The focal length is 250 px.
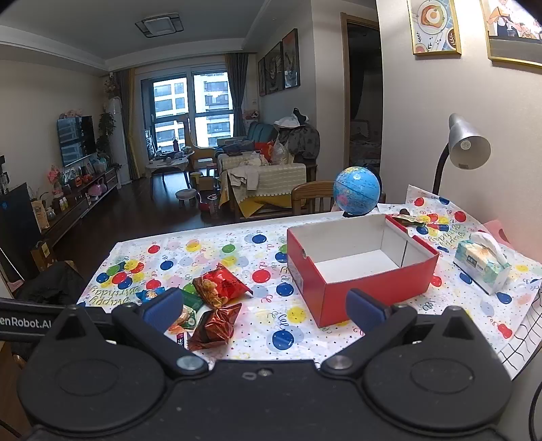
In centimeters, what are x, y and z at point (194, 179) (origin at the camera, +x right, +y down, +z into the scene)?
(-88.7, -64.4, 303.2)

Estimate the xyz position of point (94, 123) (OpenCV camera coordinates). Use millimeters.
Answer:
(-3065, -1910, 3437)

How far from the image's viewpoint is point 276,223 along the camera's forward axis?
746mm

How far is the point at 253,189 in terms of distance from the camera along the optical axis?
6.866ft

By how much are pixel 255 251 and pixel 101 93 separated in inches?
198.55

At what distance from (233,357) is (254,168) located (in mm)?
1878

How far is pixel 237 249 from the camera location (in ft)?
2.12

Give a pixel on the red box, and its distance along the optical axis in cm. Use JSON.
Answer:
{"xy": [359, 268], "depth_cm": 53.9}

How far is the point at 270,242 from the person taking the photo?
0.66 meters

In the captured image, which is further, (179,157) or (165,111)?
(165,111)

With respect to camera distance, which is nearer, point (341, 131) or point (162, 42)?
point (341, 131)

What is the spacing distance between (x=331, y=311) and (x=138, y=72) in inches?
213.07

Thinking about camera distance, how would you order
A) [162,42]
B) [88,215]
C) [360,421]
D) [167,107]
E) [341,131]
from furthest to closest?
[167,107], [162,42], [88,215], [341,131], [360,421]

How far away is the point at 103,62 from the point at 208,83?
7.258ft

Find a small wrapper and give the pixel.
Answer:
(408, 221)

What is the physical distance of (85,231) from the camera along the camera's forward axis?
94.93 inches

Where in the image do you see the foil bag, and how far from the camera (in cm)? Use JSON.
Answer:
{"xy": [215, 326], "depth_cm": 37.4}

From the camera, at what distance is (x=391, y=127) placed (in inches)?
46.48

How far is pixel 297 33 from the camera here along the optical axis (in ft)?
6.51

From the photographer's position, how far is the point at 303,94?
2283mm
